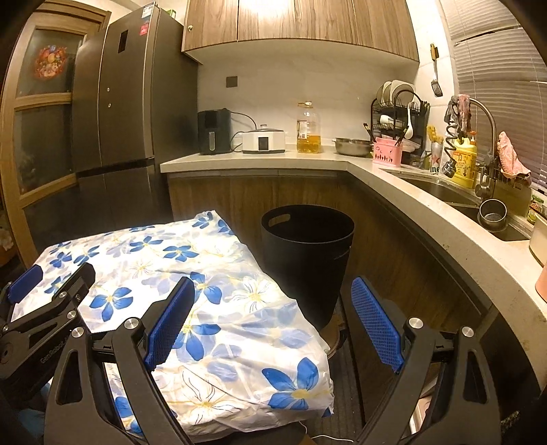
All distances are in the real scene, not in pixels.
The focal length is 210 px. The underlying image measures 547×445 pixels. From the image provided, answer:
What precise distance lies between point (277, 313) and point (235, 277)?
0.133 metres

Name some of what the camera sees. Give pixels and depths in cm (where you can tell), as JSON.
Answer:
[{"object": "blue-flowered cloth", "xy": [191, 274]}, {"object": "sink basin", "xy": [441, 191], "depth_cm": 73.5}, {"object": "counter", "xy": [426, 212], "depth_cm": 33.6}]

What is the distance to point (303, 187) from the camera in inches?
40.75

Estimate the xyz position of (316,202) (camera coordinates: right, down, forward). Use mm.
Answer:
(226, -108, 1063)

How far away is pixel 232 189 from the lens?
1066 millimetres

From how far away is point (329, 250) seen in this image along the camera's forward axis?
1.324 ft

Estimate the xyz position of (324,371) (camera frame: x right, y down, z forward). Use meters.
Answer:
(0.074, 0.208, 0.240)

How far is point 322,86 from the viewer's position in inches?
50.23

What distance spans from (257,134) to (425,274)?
110.1cm

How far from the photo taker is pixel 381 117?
3.762 ft

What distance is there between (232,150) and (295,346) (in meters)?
1.365

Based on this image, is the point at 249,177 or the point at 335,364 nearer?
the point at 335,364

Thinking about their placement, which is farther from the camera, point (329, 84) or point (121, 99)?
point (329, 84)

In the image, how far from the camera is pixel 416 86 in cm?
93.9

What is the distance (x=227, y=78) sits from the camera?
1291mm

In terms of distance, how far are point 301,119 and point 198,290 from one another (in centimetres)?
119.3

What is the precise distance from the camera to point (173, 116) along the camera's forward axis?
3.494 ft
